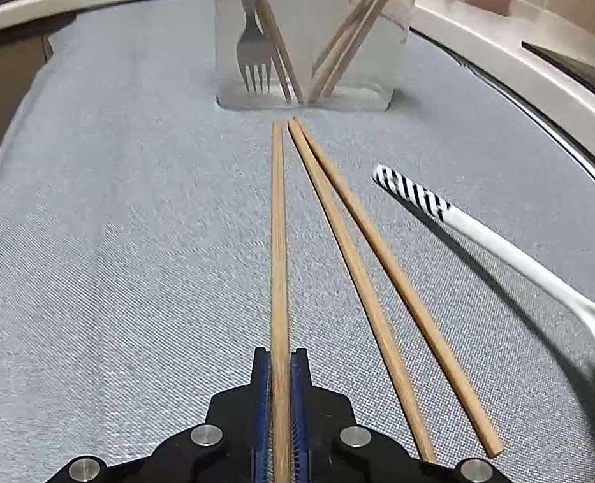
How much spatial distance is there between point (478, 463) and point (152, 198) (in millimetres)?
190

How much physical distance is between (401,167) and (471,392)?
15.4 centimetres

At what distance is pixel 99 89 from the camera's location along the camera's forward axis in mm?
298

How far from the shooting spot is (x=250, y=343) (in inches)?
5.75

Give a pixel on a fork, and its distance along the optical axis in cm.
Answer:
[250, 37], 25.2 cm

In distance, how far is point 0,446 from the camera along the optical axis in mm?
97

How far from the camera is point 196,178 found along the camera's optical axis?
21.5cm

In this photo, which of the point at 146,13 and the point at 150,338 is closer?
the point at 150,338

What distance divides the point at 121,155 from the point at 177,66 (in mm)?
161

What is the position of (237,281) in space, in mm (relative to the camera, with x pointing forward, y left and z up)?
(167, 26, -17)

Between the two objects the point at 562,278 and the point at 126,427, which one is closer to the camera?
the point at 126,427

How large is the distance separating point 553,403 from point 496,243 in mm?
81

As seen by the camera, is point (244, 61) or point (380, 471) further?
point (244, 61)

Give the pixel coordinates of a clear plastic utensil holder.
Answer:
(314, 13)

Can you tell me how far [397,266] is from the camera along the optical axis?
18.3 centimetres

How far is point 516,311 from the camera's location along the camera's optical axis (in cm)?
17.1

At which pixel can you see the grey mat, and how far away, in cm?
(122,261), 16.7 cm

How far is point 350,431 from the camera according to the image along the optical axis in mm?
79

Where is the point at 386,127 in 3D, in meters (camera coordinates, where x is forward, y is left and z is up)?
(0.287, -0.069, 0.088)

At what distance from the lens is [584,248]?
21.6 centimetres

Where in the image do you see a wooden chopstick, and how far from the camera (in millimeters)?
(277, 242), 186 millimeters
